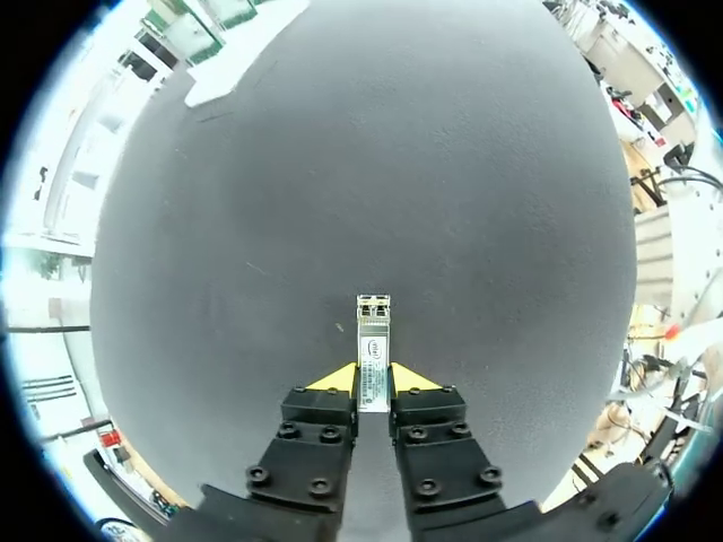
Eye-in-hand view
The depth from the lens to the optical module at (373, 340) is 10 centimetres.
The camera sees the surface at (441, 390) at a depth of 8 centimetres.
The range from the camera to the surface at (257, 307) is 12 centimetres.
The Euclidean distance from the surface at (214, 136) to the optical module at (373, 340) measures 20 centimetres.
